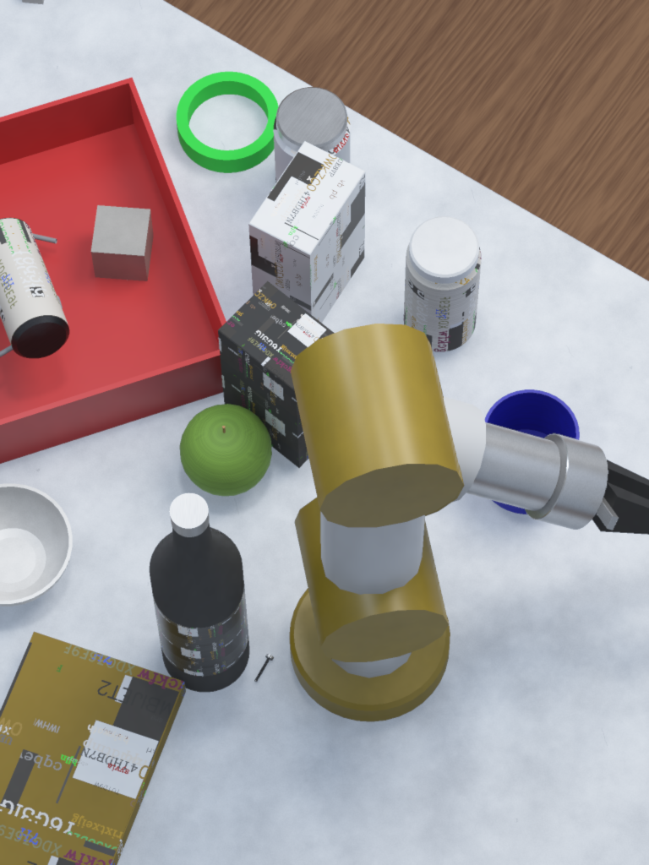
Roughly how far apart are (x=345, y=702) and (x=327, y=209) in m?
0.43

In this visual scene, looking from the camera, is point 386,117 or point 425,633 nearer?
point 425,633

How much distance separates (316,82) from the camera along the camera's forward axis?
3641mm

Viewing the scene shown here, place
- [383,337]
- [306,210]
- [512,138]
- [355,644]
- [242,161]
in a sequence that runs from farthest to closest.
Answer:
[512,138], [242,161], [306,210], [355,644], [383,337]

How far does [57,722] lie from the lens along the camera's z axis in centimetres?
249.2

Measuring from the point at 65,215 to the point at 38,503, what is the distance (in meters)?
0.30

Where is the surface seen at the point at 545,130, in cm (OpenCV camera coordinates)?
(27.2, -37.2, 360.9)

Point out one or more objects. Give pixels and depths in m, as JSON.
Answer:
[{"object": "bottle", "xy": [199, 600], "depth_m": 2.353}]

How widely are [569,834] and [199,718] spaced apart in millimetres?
331

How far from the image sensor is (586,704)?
8.273 feet

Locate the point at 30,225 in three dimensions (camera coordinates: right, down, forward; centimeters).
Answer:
(-27.3, -19.2, 272.5)

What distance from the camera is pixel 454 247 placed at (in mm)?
2550

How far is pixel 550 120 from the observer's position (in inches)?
142.32

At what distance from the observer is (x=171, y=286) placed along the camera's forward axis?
106.15 inches

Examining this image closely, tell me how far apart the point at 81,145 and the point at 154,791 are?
640mm

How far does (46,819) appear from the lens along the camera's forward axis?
2456mm

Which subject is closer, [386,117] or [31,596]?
[31,596]

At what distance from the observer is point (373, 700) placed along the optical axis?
8.161 feet
